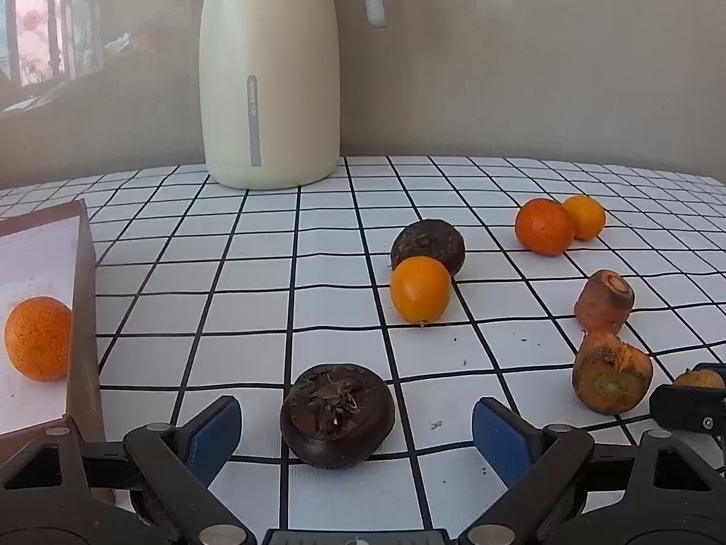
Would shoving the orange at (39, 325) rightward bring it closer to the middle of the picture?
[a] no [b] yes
b

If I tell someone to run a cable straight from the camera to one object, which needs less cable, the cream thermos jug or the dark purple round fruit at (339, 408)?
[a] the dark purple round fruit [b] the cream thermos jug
a

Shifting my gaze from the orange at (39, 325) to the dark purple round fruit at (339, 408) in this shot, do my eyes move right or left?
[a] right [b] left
a

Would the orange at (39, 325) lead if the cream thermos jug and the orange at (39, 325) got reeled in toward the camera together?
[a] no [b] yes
b

